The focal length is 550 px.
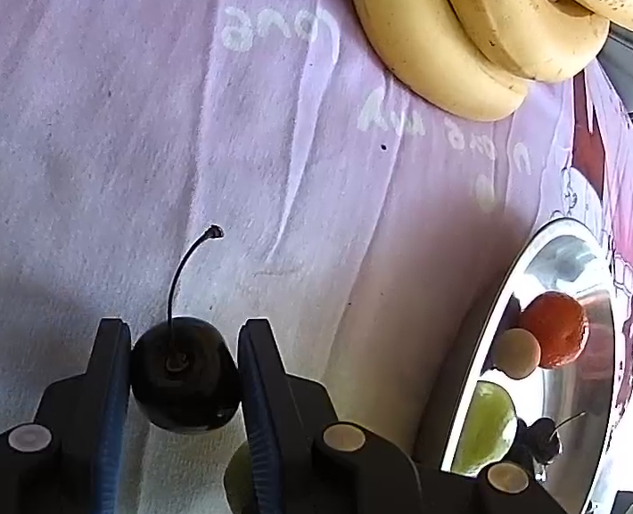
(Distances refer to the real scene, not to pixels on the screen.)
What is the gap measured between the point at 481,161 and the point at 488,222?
0.097 ft

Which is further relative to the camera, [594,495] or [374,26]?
[594,495]

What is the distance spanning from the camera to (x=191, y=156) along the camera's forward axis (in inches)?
5.74

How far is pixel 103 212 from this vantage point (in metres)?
0.129

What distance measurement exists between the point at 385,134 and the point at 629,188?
0.395 metres

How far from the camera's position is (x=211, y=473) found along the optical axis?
0.504ft

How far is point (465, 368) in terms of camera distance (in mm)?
213

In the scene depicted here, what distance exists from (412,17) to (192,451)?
165 mm

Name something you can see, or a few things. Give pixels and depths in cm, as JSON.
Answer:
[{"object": "dark cherry", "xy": [184, 375], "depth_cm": 11.8}]

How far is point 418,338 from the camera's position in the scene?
221 millimetres

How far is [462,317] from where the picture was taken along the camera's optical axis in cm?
24.4

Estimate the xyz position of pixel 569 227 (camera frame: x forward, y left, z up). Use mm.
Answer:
(266, -134, 12)

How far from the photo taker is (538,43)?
202 mm

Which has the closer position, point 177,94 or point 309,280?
point 177,94

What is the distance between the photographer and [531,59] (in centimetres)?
20.8

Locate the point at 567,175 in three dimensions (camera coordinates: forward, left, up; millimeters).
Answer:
(353, -179, 50)
